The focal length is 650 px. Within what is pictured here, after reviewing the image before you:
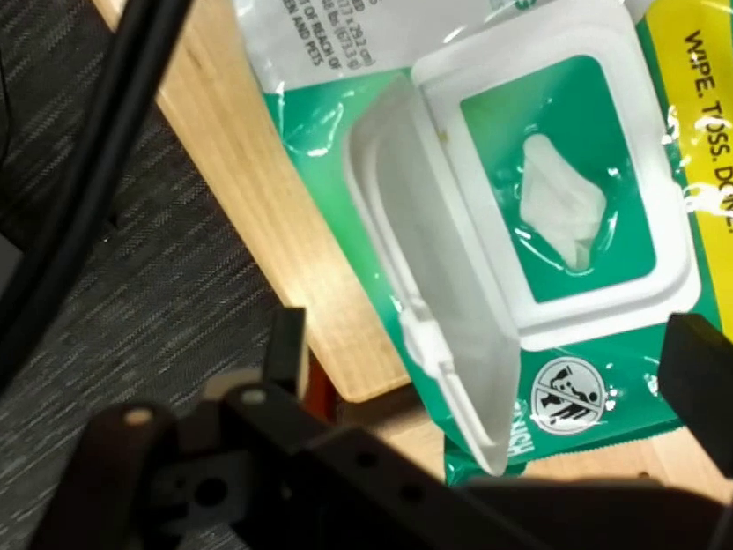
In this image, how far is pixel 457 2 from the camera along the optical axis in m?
0.181

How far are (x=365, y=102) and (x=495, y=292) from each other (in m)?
0.077

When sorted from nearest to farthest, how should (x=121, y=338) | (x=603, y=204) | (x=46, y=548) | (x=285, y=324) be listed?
(x=46, y=548) → (x=285, y=324) → (x=603, y=204) → (x=121, y=338)

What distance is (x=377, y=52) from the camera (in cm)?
19.2

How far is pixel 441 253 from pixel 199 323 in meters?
1.265

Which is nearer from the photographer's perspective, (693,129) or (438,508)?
(438,508)

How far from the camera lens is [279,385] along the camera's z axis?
12.3cm

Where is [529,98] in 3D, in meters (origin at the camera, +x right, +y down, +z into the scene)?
(0.048, -0.052, 0.190)

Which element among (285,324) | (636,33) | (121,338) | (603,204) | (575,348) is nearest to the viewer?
(285,324)

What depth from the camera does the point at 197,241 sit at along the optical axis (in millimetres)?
1314

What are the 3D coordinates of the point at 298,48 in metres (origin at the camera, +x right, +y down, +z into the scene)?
(-0.020, -0.068, 0.192)

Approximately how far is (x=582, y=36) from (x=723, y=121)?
0.162ft

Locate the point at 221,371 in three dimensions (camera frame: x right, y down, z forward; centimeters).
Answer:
(-32.6, 21.7, 145.8)

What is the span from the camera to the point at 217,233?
4.287ft

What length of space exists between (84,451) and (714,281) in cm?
19.5

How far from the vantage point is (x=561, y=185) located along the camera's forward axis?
0.658 ft

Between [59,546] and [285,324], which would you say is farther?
[285,324]

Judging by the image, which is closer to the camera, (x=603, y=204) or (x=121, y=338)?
(x=603, y=204)

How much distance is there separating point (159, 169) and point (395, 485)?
4.097 ft

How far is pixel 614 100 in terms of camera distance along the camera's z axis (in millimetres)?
186

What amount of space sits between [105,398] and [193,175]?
1.939 ft

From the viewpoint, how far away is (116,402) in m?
1.490

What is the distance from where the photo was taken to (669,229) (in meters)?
0.202
